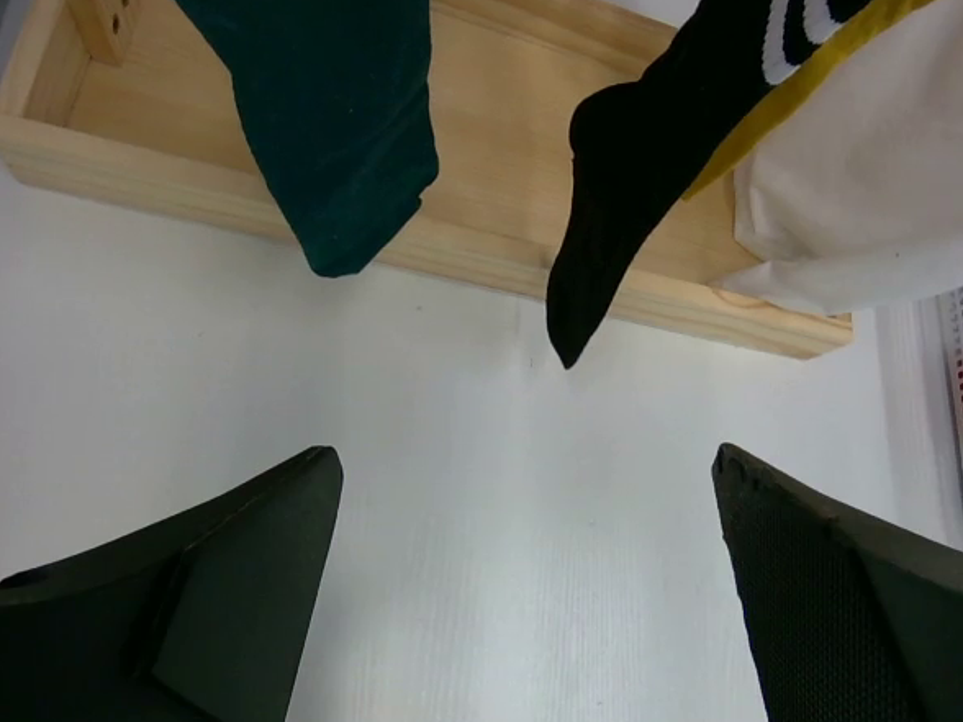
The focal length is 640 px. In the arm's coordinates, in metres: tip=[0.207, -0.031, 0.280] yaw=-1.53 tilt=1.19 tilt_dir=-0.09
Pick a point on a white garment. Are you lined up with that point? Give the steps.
White garment: at (888, 194)
Where the gripper would land, going straight down: (390, 531)
Gap right in the picture: about 0.298 m
Gap up in the picture: about 0.216 m
Picture right, in the arm's axes = (cos(yaw), sin(yaw)) = (cos(-1.53), sin(-1.53)) = (0.041, -0.999)
Picture up, in the arm's axes = (-sin(yaw), cos(yaw)) = (0.999, 0.041)
Move = gap right * picture right + gap up * picture up = 0.298 * (0.041, -0.999) + 0.216 * (0.999, 0.041) = (0.228, -0.289) m
Goal = tip + move = (0.207, -0.031) + (0.228, -0.289) = (0.435, -0.320) m
Distance to move = sqrt(0.228^2 + (-0.289)^2) = 0.368 m
Lined up (within 0.02 m)? 0.368 >= 0.02, so no
